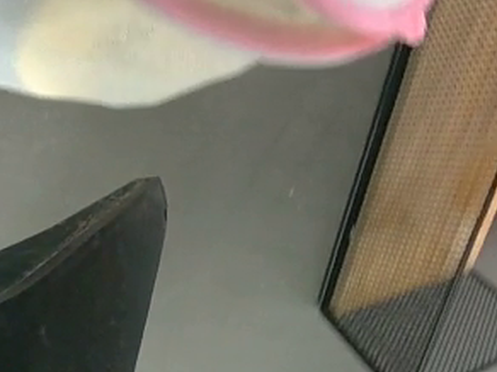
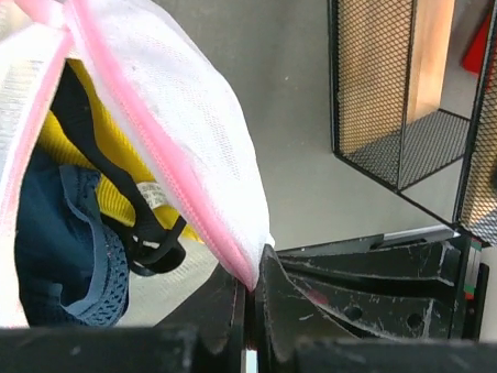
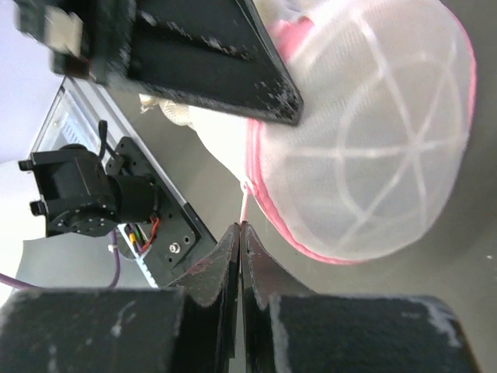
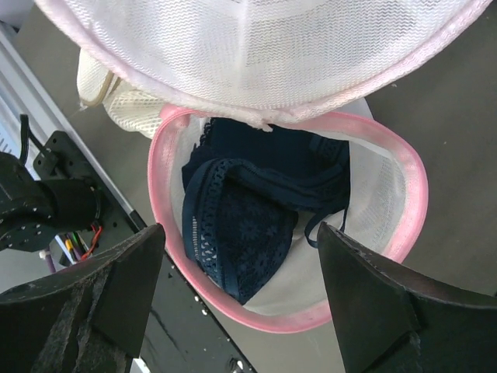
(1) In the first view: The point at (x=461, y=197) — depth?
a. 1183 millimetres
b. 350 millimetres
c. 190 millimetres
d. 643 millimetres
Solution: b. 350 millimetres
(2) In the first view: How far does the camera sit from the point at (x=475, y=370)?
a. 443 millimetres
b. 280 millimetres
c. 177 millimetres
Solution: a. 443 millimetres
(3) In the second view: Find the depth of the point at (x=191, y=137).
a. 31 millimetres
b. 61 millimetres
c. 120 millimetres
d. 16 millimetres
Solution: c. 120 millimetres
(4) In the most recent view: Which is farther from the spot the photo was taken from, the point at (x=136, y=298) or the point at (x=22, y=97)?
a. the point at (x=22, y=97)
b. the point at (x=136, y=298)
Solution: a. the point at (x=22, y=97)
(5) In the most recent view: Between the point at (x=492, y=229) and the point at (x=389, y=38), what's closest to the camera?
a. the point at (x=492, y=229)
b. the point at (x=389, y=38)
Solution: b. the point at (x=389, y=38)
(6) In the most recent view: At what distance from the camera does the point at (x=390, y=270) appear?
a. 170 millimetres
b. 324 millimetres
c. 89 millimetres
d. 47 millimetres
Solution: c. 89 millimetres
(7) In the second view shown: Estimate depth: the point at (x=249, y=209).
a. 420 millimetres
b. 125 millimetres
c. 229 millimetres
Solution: b. 125 millimetres
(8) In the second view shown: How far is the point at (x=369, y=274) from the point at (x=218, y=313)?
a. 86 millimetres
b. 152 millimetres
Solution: b. 152 millimetres
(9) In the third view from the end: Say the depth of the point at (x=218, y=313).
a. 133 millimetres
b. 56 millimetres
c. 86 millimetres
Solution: c. 86 millimetres
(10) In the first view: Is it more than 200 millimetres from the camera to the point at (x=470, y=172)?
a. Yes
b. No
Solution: a. Yes
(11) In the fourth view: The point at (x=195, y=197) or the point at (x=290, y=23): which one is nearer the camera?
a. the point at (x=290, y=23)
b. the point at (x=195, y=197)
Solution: a. the point at (x=290, y=23)
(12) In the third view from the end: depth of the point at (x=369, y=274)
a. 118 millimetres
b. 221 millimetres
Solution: b. 221 millimetres
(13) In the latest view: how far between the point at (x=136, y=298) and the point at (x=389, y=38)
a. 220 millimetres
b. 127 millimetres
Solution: b. 127 millimetres
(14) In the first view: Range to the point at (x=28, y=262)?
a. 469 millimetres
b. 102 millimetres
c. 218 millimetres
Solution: b. 102 millimetres
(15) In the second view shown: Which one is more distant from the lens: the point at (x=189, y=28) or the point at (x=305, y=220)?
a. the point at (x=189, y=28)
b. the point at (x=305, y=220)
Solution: b. the point at (x=305, y=220)
